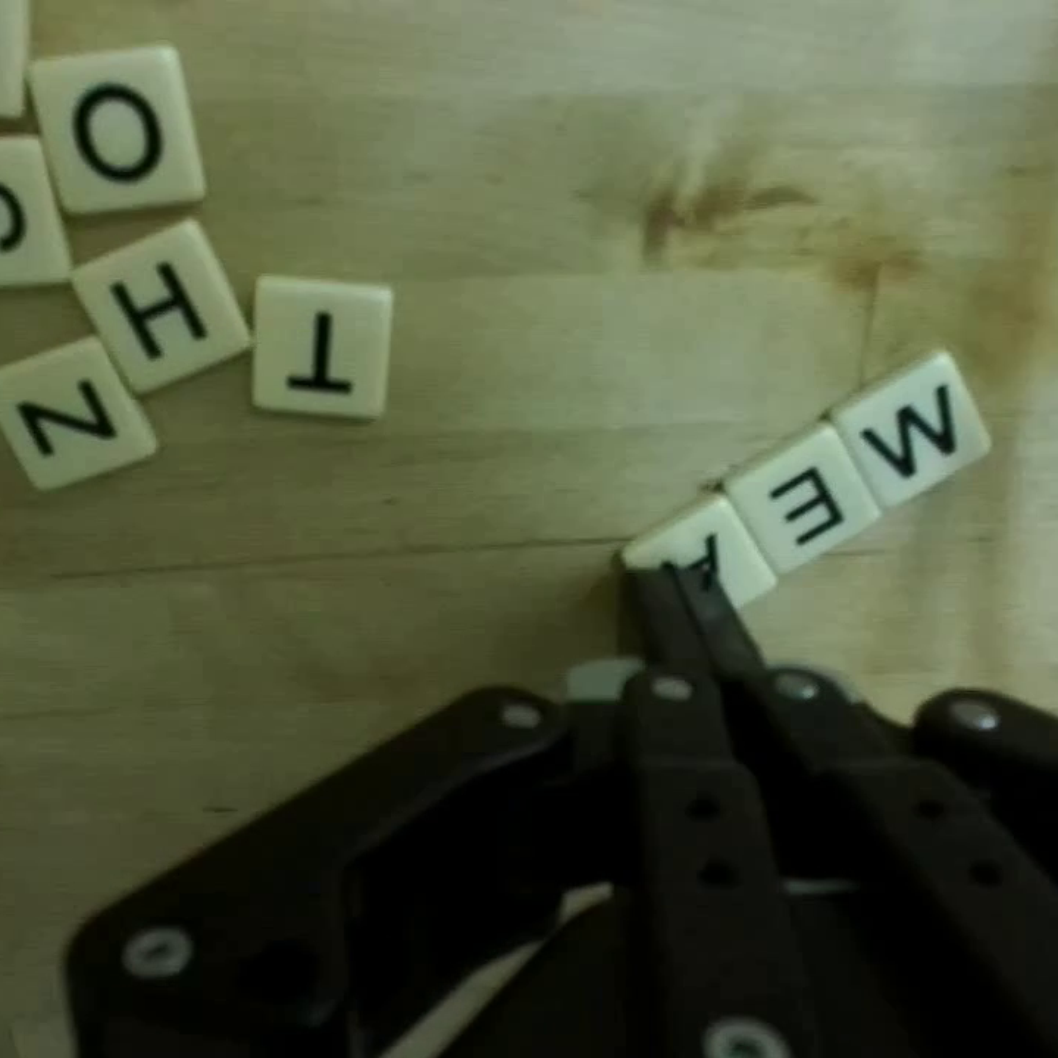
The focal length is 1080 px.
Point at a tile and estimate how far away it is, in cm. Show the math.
Position in the image: (321, 343)
Endpoints: (254, 342), (388, 353)
Size in pixels = √((388 - 254)² + (353 - 342)²) = 134 px
True size ≈ 1.8 cm
Distance = focal length × true size / size in pixels = 1080 × 1.8 / 134 = 14.5 cm
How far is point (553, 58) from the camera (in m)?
0.140
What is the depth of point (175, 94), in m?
0.135
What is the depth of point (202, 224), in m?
0.146
